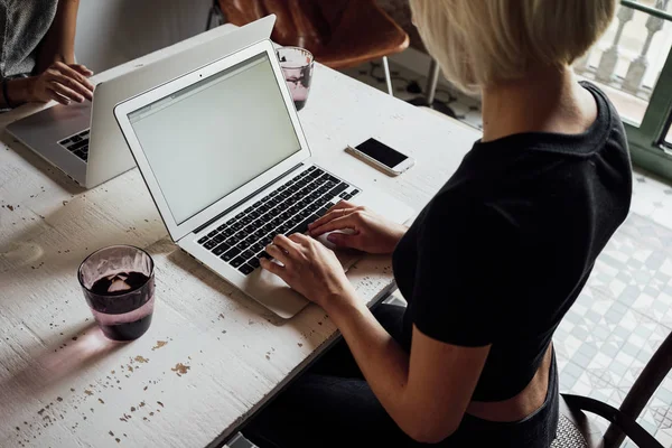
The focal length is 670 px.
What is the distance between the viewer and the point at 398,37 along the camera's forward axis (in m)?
2.52

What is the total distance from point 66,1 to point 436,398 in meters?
1.47

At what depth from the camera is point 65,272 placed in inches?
41.1

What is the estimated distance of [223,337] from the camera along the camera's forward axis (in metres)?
0.97

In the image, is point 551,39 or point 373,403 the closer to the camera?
point 551,39

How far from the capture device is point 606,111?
877mm

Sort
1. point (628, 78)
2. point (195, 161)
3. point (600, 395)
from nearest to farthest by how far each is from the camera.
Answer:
1. point (195, 161)
2. point (600, 395)
3. point (628, 78)

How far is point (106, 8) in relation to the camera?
2.63 meters

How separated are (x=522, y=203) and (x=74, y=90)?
1.01 m

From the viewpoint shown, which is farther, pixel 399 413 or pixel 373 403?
pixel 373 403

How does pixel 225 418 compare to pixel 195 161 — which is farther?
pixel 195 161

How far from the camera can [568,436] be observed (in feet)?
3.72

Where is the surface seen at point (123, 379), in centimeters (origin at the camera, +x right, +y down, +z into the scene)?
(-29, 21, 90)

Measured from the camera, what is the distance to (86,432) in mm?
832

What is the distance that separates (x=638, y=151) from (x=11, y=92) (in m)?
2.38

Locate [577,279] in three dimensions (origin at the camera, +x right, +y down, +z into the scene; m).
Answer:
(0.30, 0.07, 0.84)

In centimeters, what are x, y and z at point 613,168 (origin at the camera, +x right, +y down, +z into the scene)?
(35, -7, 85)

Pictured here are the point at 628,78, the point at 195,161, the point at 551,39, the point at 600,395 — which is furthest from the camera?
the point at 628,78

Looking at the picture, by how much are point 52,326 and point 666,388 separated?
5.68ft

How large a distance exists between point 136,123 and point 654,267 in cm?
194

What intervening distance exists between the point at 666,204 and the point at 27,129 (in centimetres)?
228

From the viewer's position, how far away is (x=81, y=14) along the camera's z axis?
2.54 m

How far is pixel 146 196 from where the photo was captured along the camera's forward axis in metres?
1.21
